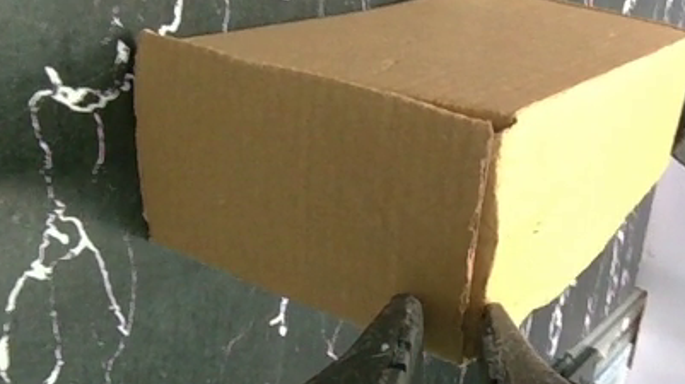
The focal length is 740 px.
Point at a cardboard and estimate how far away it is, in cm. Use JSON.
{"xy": [410, 147], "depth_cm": 14.0}
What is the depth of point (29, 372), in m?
0.163
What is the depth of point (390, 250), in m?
0.148
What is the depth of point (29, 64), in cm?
14.6
